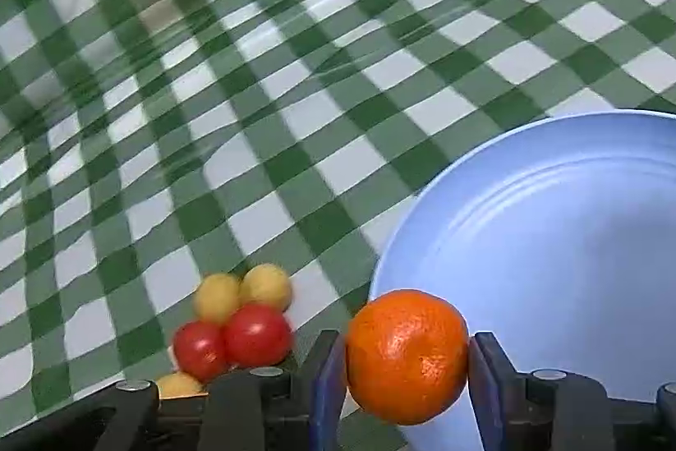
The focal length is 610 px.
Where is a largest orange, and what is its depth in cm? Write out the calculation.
Position in the image: (406, 345)
Opposite edges: (406, 289), (406, 425)
Size in pixels = 425 - 289 = 136 px
Real size ~ 3.6 cm
Distance = focal length * real size / size in pixels = 610 * 3.6 / 136 = 16.1 cm
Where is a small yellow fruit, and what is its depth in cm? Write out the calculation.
Position in the image: (264, 286)
Opposite edges: (243, 278), (292, 292)
Size in pixels = sqrt((292 - 243)**2 + (292 - 278)**2) = 51 px
Real size ~ 2.6 cm
Distance = focal length * real size / size in pixels = 610 * 2.6 / 51 = 31.1 cm
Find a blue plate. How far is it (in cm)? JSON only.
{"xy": [630, 248], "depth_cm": 26.9}
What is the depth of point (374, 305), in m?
0.164
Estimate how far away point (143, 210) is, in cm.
37.8
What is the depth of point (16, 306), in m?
0.346
